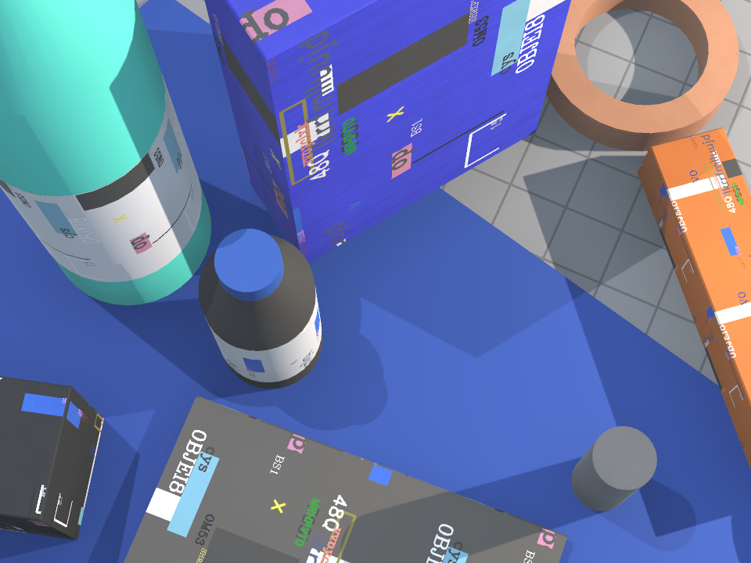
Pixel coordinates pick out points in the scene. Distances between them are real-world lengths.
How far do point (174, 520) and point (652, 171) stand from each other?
0.315 m

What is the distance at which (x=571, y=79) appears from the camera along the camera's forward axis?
2.285 feet

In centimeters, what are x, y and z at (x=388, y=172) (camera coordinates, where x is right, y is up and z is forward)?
(0.7, 5.6, 63.4)

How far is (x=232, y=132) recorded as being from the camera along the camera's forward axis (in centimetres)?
71.1

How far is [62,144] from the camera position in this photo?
0.487 meters

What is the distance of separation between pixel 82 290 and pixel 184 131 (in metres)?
0.109

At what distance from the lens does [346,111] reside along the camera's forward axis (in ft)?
1.779

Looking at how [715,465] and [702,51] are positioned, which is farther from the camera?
[702,51]

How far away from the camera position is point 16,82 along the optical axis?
0.448 meters

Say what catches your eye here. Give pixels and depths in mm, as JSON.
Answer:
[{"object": "cylinder", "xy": [614, 468], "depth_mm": 580}]

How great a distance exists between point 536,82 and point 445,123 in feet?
0.191

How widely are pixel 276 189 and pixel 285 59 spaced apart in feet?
0.499

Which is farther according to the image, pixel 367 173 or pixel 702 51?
pixel 702 51

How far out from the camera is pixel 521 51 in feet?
1.952

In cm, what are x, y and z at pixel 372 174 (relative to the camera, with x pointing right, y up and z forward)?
(-0.1, 5.4, 62.5)

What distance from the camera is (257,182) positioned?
66.8 cm

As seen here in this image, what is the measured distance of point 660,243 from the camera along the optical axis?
0.690 meters
